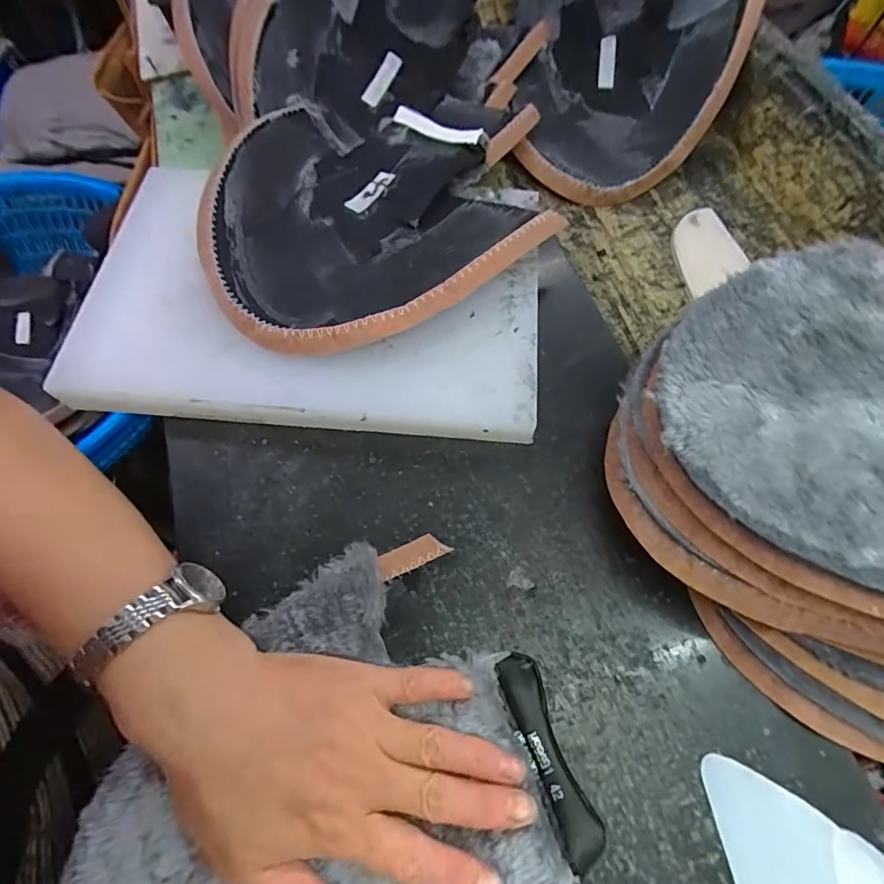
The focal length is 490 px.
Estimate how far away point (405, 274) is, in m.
0.326
